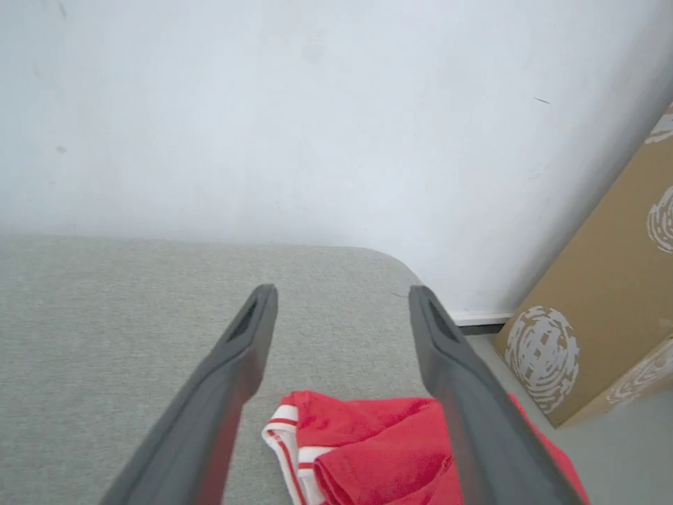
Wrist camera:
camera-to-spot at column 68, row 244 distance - 36.2 centimetres
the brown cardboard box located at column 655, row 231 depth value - 57.6 centimetres
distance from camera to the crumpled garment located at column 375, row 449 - 21.9 centimetres
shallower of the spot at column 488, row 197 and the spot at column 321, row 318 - The spot at column 321, row 318
